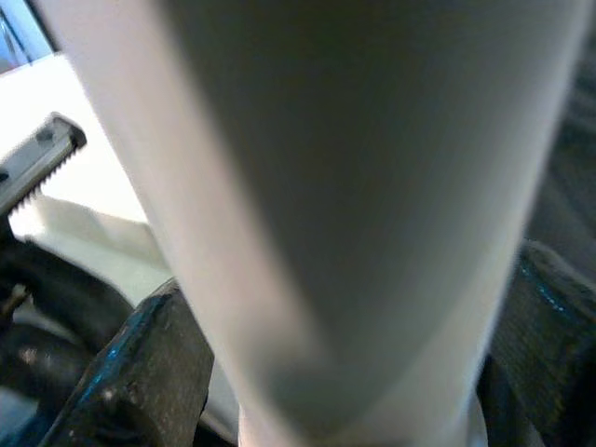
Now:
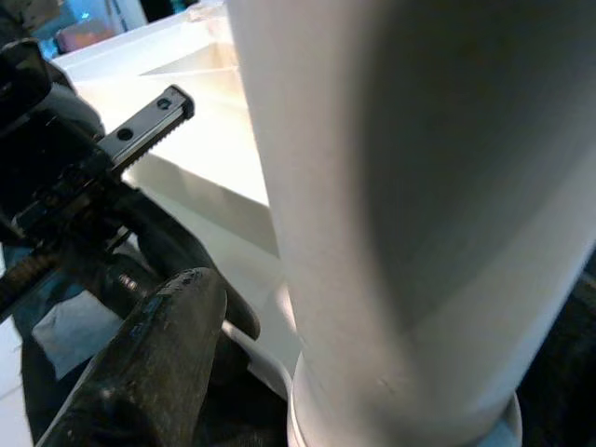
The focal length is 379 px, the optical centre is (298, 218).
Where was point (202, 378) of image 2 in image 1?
on the gripper
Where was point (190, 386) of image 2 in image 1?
on the gripper
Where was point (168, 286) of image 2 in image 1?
on the gripper
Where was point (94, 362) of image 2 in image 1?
on the gripper
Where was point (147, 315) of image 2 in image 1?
on the gripper
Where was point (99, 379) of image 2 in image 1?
on the gripper
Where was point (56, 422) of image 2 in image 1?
on the gripper
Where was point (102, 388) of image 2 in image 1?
on the gripper
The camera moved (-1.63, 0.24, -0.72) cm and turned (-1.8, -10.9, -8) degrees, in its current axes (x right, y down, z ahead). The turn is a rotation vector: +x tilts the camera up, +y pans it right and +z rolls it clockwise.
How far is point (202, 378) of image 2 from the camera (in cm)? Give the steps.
Same point in image 1: it moves with the camera, so can't triangulate
Depth by eye ≈ 7.7 cm
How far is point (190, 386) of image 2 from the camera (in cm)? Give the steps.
Same point in image 1: it moves with the camera, so can't triangulate
Depth by eye ≈ 7.2 cm
